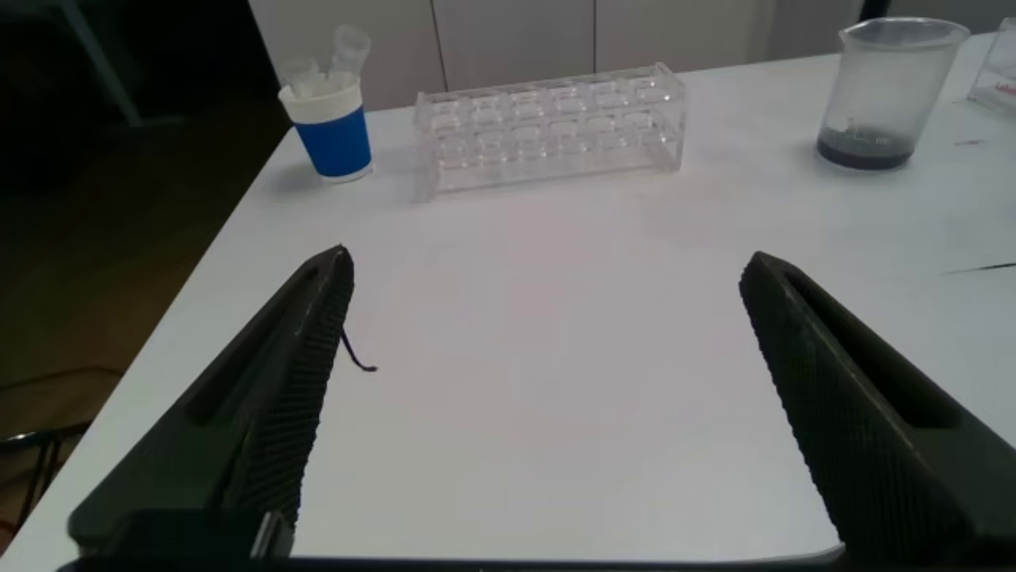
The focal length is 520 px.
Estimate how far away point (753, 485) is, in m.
0.25
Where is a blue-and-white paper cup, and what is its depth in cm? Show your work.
Location: (326, 116)
Opposite edges: (320, 97), (333, 181)
Apparent size = √((333 − 320)² + (181 − 97)²) = 85 px
Real size ≈ 8.5 cm
Distance = focal length × real size / apparent size = 520 × 8.5 / 85 = 52.0 cm
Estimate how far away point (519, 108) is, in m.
0.48
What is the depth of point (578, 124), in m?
0.46
